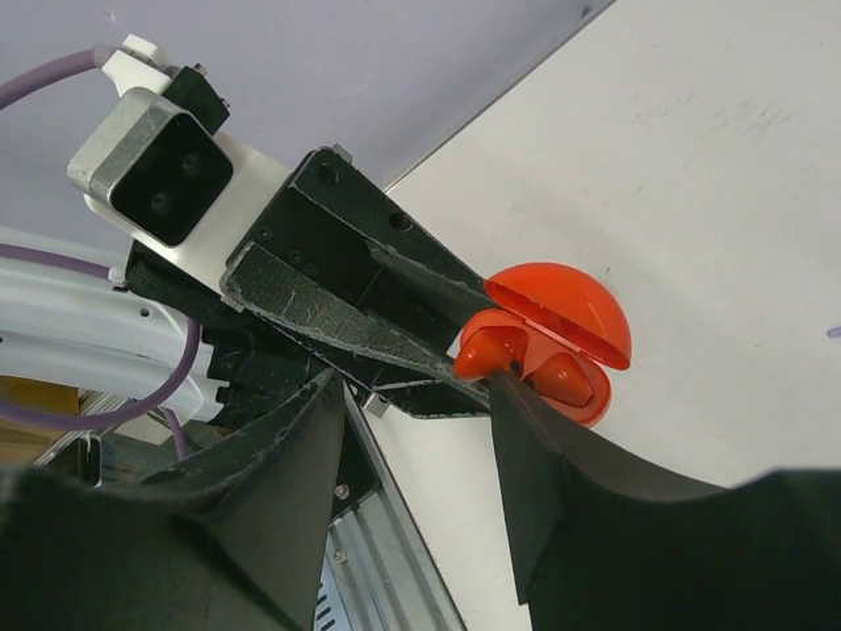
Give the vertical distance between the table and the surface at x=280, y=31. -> It's 194 millimeters up.
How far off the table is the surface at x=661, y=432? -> Its height is 0 millimeters.
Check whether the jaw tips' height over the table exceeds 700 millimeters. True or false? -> False
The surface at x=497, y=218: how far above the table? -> Its height is 0 millimeters.
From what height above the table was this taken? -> It's 419 millimeters up.
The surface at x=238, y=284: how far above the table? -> It's 313 millimeters up.
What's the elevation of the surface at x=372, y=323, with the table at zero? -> It's 285 millimeters up.
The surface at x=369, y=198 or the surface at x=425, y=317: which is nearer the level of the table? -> It's the surface at x=425, y=317.
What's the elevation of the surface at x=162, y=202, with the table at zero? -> Its height is 340 millimeters.
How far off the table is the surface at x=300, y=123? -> Its height is 101 millimeters.
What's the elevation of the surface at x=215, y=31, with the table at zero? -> It's 237 millimeters up.
